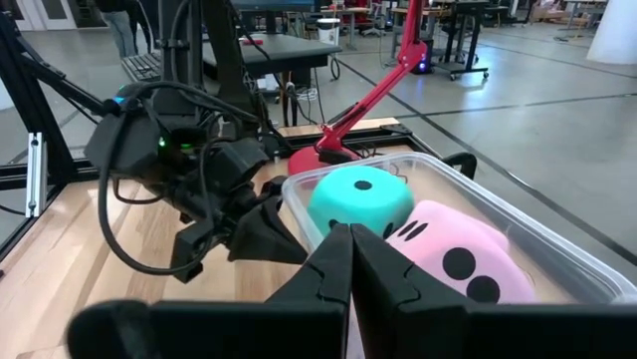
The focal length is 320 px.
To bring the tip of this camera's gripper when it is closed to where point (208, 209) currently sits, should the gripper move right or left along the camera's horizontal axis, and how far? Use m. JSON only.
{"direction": "left", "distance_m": 0.114}

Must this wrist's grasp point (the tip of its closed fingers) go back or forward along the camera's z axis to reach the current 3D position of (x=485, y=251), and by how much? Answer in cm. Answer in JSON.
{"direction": "forward", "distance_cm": 6.3}

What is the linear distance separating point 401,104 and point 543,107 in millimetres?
1511

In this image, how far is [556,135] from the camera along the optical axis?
9.401 feet

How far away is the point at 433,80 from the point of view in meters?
4.374

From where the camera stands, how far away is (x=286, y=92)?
162.1cm

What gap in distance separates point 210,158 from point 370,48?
5804 mm

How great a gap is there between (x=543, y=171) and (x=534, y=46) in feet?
14.209

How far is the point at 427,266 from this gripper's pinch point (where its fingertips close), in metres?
0.088

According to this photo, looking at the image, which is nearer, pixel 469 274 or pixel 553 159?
pixel 469 274

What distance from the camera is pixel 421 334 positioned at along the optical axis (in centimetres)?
4.9

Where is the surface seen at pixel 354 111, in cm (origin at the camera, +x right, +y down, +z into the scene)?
(6.6, -12.7, 59.8)

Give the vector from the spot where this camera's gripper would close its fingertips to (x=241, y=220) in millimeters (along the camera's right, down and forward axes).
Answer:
(-87, 21, 209)

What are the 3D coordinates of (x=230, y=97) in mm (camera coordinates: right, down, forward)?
(-163, -152, 595)

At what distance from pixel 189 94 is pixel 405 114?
3208 millimetres

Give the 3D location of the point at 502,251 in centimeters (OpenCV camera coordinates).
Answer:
(10.0, 3.9, 17.5)

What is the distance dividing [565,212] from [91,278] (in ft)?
7.651

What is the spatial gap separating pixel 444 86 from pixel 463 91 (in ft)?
0.869

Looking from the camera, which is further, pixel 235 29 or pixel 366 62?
pixel 366 62

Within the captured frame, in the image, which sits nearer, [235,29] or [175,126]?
[175,126]

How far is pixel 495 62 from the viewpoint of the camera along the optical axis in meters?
5.076

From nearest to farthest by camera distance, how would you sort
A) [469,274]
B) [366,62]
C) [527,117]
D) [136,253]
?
[469,274]
[136,253]
[527,117]
[366,62]

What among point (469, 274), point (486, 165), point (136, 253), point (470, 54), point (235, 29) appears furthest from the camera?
point (470, 54)

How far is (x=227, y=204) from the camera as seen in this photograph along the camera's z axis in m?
0.327

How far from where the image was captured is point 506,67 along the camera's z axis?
4.899m

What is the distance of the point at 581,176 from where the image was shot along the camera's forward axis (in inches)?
89.63

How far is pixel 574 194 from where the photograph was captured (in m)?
2.089
